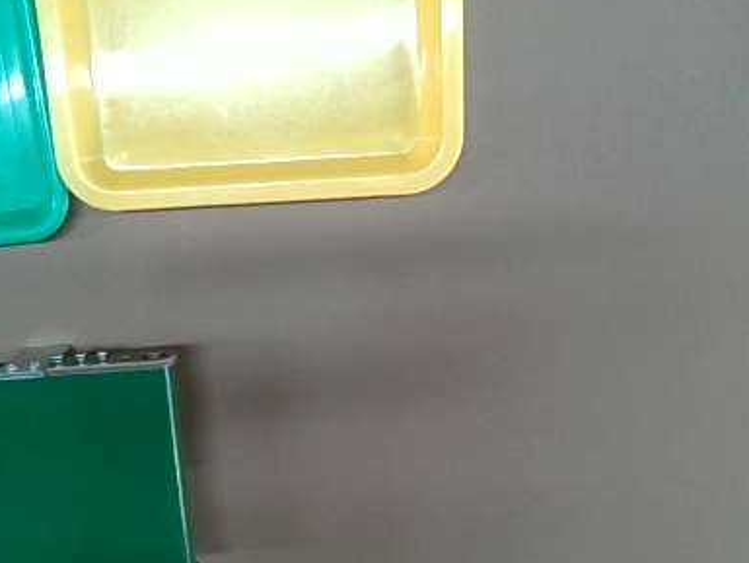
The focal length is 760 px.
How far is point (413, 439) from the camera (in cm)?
56.3
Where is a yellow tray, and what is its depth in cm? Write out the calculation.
Location: (253, 8)
Edges: (41, 31), (462, 31)
Apparent span = 462 − 41 = 421 px
Real span ≈ 26.4 cm
Distance from the camera = focal length × real span / apparent span = 760 × 26.4 / 421 = 47.7 cm
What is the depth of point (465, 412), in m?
0.558
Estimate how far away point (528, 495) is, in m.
0.575
